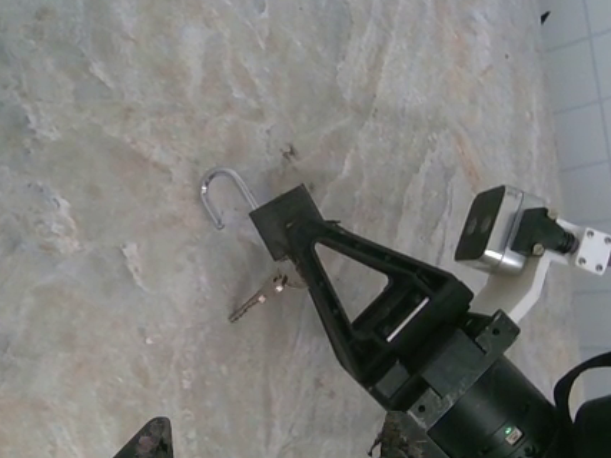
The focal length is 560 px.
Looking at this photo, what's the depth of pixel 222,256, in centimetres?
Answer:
30.0 centimetres.
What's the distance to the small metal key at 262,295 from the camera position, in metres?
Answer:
0.303 metres.
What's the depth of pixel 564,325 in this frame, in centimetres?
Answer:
57.0 centimetres.
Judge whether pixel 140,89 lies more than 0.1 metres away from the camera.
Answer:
Yes.
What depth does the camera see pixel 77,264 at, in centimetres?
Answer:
24.5 centimetres.
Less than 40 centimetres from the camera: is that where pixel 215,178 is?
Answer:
Yes.
